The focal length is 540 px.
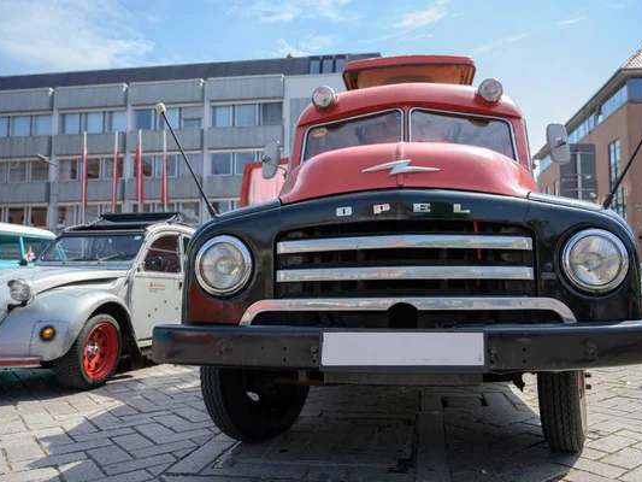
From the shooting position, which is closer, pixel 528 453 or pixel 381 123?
pixel 528 453

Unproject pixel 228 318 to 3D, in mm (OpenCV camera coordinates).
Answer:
(-437, 366, 2546)

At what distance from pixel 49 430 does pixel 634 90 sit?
127 ft

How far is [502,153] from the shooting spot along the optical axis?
381 cm

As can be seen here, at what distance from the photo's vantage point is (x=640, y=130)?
108 feet

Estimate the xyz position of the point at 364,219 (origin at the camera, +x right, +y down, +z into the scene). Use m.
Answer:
(0.20, -0.10, 2.48)

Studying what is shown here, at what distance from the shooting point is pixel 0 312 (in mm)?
4652

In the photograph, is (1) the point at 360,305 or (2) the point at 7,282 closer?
(1) the point at 360,305

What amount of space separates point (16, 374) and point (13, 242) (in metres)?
5.11

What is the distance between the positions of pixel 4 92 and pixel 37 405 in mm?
35825

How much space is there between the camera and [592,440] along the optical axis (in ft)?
10.6

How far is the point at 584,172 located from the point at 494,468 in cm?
668

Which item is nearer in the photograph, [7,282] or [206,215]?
[7,282]

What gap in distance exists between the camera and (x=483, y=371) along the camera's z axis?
2.13 metres

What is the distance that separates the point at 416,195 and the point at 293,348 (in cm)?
89

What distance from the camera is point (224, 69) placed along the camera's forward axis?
34.7m

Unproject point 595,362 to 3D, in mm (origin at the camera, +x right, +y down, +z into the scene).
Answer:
(1110, 489, 2146)

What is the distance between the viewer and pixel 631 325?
7.23 feet

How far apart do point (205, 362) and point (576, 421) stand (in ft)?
6.26

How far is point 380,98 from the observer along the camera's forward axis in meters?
4.06

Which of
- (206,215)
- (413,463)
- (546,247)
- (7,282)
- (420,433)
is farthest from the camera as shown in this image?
(206,215)

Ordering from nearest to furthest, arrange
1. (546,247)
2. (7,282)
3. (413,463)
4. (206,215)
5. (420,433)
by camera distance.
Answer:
1. (546,247)
2. (413,463)
3. (420,433)
4. (7,282)
5. (206,215)

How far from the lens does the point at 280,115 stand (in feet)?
99.7
